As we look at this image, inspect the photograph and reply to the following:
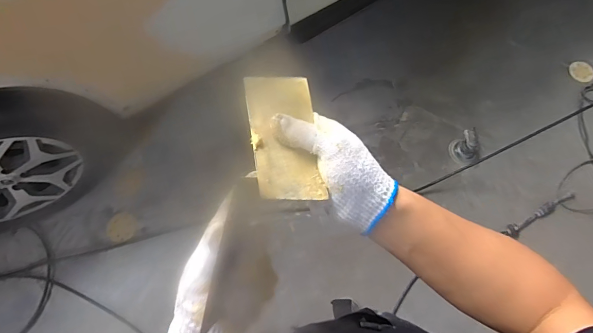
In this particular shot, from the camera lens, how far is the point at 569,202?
5.280 ft

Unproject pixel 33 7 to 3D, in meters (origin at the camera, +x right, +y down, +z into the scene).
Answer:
(-0.629, -0.380, 0.863)

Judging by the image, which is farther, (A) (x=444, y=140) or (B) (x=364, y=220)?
(A) (x=444, y=140)

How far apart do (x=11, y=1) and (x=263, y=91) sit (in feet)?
2.648

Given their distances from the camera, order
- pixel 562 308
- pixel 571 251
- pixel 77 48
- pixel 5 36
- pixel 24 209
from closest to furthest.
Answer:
pixel 562 308 → pixel 5 36 → pixel 77 48 → pixel 24 209 → pixel 571 251

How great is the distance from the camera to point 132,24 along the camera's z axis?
1086 mm

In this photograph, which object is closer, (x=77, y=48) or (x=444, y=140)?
(x=77, y=48)

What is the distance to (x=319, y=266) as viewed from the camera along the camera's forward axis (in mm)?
1491

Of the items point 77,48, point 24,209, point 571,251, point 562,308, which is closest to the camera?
point 562,308

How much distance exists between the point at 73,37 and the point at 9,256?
3.352 ft

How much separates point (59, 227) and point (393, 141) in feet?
4.841

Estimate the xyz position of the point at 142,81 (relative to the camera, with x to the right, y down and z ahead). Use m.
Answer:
(-0.521, -0.291, 1.232)

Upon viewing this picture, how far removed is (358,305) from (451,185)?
0.633 m

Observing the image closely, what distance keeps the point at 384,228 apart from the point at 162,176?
1434mm

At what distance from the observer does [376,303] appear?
1464mm

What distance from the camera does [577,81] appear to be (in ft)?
6.137

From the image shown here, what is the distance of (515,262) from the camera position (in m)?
0.373

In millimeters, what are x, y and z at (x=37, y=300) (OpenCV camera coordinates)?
(-1015, 527, 1449)

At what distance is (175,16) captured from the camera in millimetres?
1142

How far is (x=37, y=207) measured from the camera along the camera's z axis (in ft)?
4.679

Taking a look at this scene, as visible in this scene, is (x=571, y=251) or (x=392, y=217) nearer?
(x=392, y=217)

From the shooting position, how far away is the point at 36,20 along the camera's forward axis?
89.1 centimetres

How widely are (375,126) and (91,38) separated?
3.930 feet
